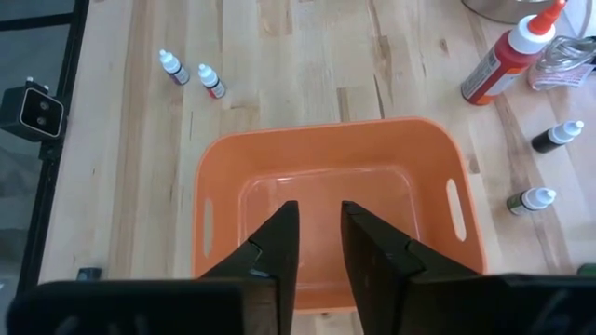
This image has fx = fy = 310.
What translation, in centimeters, carries the fingertip point onto the orange-red bottle? Express it along the camera axes: x right, y up, z backward.
=> (17.1, 11.1, -14.0)
